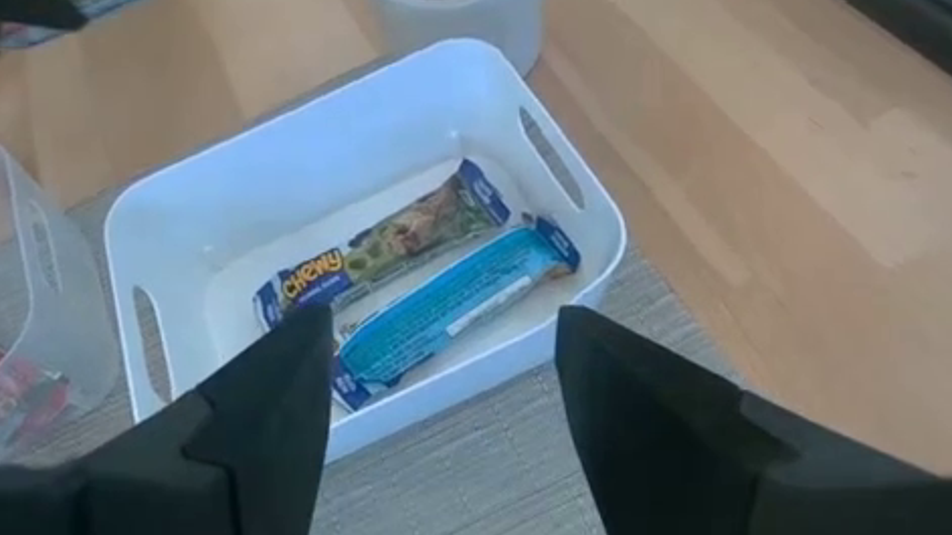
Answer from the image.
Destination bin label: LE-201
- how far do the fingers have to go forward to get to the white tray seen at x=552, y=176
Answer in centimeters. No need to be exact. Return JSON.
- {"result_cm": 18}
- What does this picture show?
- Two wrapped snack bars lie in a plastic bin on a grey mat, with a pair of black gripper fingers in front.
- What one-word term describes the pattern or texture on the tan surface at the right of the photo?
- Woodgrain
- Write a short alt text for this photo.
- A robot gripper's dark fingers reach toward a container holding wrapped snack bars.
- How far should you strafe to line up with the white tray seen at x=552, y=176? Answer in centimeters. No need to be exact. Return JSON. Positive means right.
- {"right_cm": 6}
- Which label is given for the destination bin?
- LE-201
